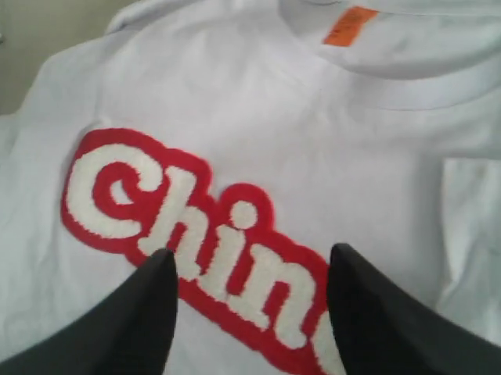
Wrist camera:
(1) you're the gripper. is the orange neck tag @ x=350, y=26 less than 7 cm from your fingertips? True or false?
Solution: false
